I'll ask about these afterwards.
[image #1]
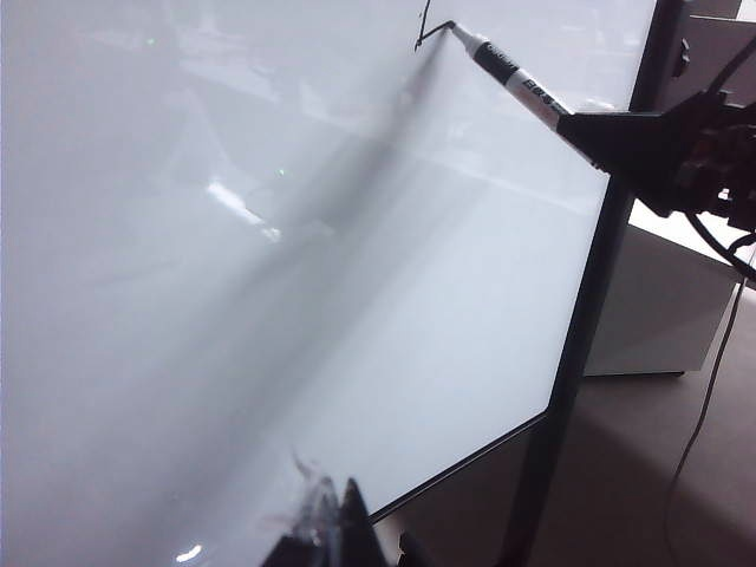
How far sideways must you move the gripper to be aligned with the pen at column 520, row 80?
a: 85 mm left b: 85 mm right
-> b
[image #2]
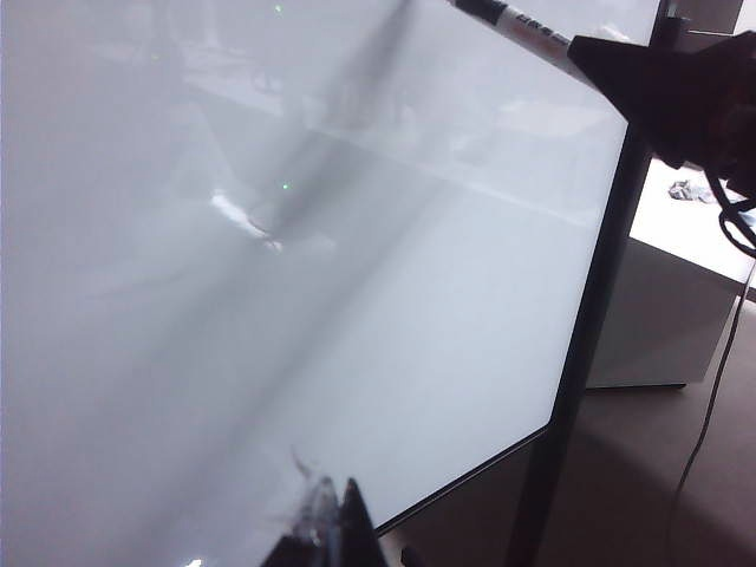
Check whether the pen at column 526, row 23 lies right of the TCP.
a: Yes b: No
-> a
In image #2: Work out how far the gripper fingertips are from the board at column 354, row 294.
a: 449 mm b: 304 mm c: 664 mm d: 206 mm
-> b
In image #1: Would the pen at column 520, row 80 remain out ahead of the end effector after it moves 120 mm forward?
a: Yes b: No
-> a
